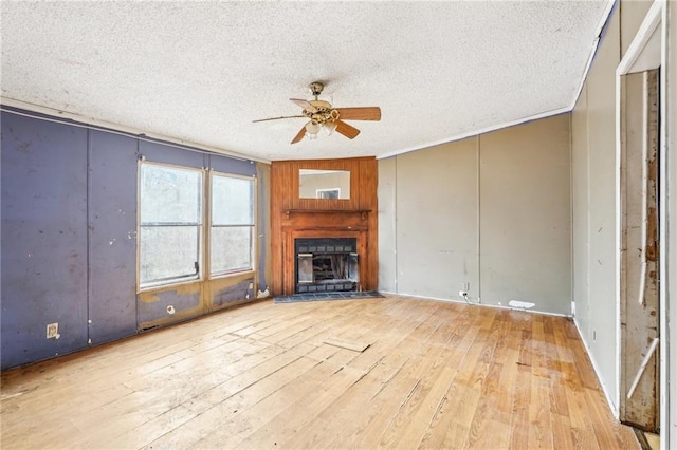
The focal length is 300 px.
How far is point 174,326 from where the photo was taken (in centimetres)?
372

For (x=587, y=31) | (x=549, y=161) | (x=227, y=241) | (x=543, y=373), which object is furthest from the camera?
(x=227, y=241)

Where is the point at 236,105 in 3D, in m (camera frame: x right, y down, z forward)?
(-1.01, -1.19, 2.93)

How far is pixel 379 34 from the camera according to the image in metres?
1.92

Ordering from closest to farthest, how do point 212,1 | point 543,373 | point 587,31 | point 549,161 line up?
point 212,1, point 587,31, point 543,373, point 549,161

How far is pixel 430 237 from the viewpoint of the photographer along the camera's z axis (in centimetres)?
476

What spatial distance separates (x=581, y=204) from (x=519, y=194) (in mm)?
998

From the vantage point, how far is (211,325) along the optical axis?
12.2ft

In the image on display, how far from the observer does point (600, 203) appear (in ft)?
7.16

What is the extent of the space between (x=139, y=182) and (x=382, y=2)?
11.0 ft

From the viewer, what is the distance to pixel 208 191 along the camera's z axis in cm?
431

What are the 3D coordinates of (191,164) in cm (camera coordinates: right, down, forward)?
(-204, -85, 412)

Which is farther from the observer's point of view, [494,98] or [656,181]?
[494,98]

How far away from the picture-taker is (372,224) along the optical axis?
5.37 metres

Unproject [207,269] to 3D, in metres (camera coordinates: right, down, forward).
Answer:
(-1.89, 0.65, 4.27)

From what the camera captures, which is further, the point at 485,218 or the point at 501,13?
the point at 485,218

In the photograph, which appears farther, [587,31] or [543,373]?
[543,373]

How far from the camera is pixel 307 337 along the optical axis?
323 cm

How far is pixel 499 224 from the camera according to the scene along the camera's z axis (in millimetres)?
4113

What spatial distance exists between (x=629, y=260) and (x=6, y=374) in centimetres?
474

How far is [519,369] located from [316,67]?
2964 mm

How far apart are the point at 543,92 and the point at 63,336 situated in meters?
5.40

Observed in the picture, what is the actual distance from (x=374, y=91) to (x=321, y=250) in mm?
3105
